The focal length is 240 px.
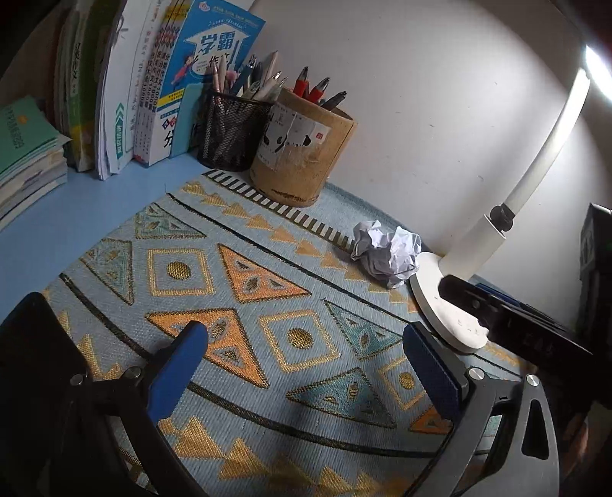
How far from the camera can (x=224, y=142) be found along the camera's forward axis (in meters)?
0.255

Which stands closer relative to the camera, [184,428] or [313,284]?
[184,428]

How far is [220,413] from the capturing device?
10.1cm

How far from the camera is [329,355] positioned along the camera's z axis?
156mm

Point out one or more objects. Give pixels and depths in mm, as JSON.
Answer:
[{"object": "patterned mat", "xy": [245, 275], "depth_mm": 177}]

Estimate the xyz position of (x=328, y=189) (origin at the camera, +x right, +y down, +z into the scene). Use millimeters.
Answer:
(37, -97, 333)

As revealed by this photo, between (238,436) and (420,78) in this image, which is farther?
(420,78)

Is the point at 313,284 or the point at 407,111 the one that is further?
the point at 407,111

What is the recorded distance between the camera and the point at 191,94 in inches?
8.08

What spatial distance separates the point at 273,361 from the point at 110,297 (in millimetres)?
116

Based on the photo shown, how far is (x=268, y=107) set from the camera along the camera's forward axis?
23.5 cm

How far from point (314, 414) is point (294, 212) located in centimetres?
20.7

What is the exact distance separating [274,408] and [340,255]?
16.5 cm

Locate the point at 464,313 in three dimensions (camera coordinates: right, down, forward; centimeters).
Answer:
(20.2, 7.3, 23.9)

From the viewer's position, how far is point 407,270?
0.217 m

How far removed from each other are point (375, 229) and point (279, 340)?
0.137 meters

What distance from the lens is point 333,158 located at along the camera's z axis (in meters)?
0.242

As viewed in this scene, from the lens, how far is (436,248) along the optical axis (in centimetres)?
33.6
